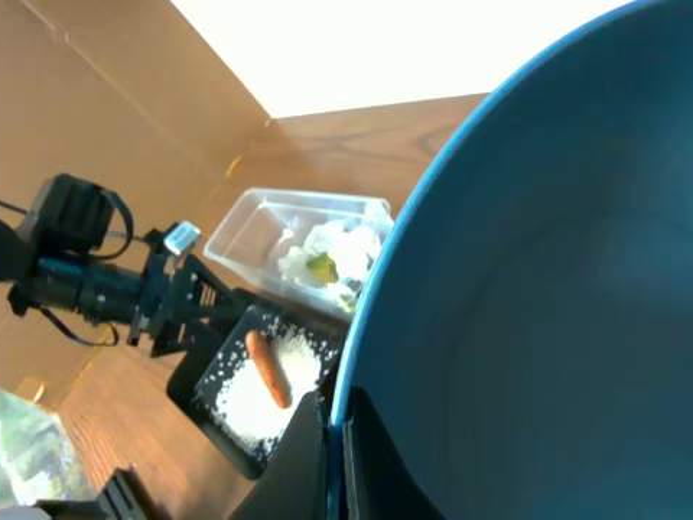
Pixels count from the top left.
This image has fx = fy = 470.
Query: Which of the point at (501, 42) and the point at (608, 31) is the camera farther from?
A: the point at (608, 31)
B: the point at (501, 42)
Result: B
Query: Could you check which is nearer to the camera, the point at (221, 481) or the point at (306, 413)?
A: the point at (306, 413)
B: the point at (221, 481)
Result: A
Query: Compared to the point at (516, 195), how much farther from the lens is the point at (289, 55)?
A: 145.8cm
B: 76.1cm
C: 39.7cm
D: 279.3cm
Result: B
